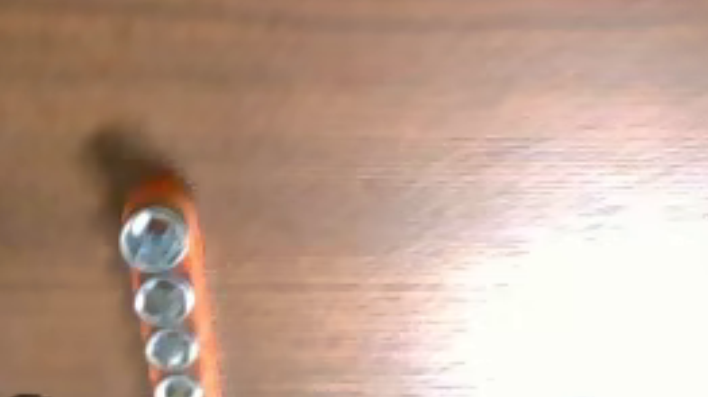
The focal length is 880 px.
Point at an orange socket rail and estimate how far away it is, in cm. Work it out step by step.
Location: (160, 220)
Edge pixels: (153, 388), (220, 377)
Size in the image = √((220 − 153)² + (388 − 377)²) = 68 px
Actual size ≈ 1.8 cm
Distance = focal length × actual size / size in the image = 880 × 1.8 / 68 = 23.3 cm
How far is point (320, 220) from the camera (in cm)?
23.0
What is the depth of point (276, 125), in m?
0.222
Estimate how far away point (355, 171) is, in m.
0.227
